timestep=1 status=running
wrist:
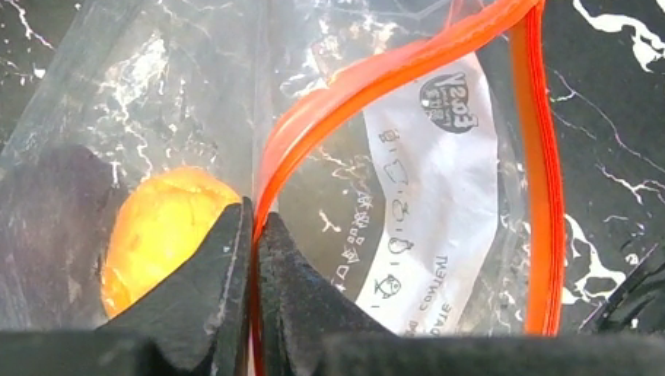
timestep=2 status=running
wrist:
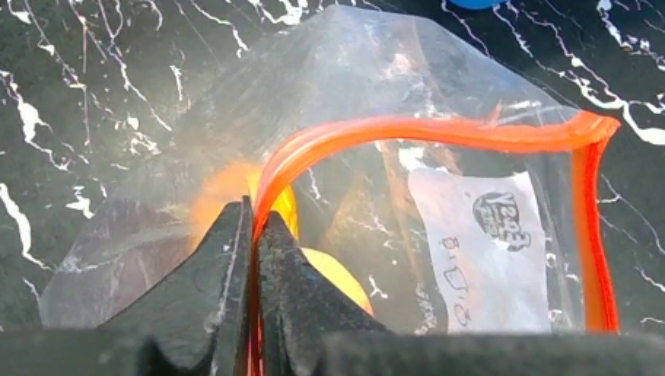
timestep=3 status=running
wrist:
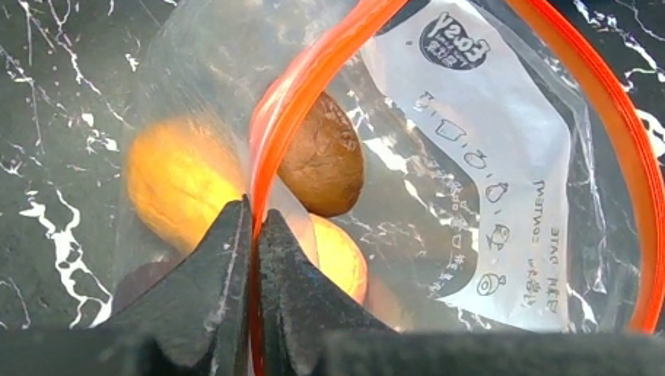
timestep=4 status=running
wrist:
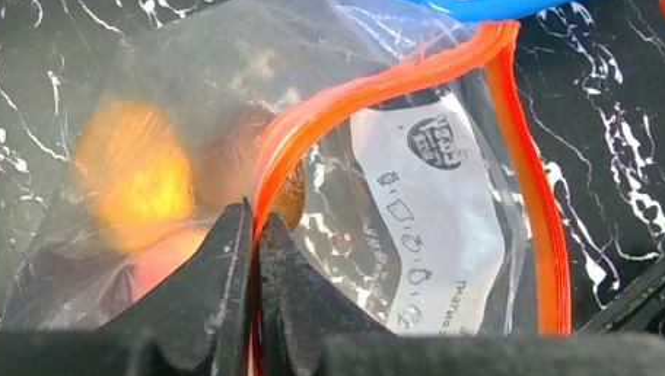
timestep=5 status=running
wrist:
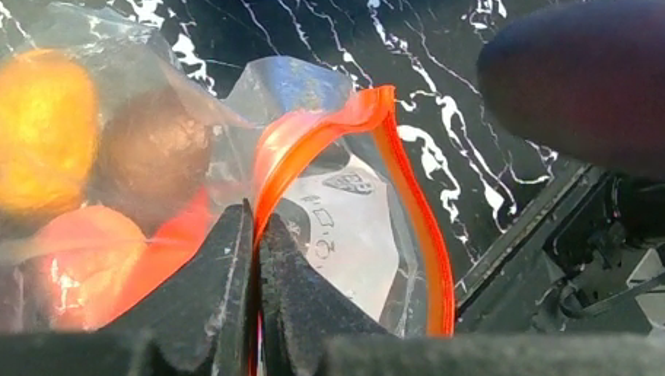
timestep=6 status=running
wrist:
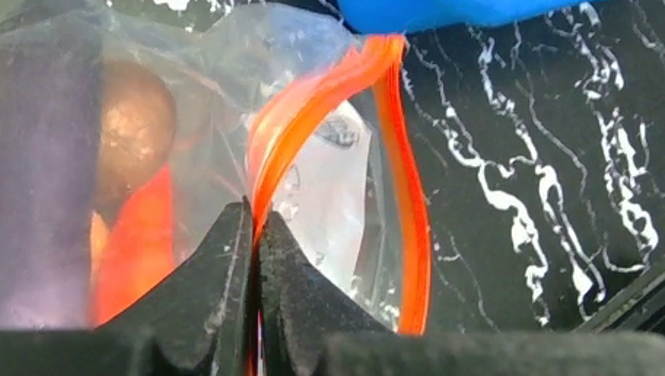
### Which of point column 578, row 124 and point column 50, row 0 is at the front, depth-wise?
point column 50, row 0

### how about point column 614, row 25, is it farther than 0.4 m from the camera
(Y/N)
Y.

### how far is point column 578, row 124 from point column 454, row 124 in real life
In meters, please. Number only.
0.113

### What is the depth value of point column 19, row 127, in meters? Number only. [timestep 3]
0.351

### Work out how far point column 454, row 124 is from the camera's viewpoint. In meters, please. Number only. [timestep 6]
0.440

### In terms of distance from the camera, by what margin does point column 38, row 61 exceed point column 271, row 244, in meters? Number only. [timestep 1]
0.225

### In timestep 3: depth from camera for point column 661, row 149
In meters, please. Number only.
0.427

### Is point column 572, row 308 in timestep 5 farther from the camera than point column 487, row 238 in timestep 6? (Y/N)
Y.

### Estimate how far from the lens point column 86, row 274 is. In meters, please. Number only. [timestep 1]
0.228

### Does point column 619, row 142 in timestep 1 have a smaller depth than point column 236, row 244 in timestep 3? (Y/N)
N.

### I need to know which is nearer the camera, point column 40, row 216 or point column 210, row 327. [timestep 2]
point column 210, row 327

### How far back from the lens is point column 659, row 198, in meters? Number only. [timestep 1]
0.378

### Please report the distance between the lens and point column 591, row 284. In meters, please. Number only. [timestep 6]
0.476

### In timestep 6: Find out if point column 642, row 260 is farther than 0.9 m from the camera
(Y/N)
N.

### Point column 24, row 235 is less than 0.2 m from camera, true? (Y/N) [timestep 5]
N.

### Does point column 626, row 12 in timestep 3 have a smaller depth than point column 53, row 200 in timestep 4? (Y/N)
N.

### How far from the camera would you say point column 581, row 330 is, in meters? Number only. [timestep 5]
0.510

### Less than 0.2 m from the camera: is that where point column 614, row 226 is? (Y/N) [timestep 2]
N.

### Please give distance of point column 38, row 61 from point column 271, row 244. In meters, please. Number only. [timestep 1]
0.287

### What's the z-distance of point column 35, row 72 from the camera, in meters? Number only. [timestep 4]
0.356

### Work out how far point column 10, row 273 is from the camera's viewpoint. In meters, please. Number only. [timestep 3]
0.330

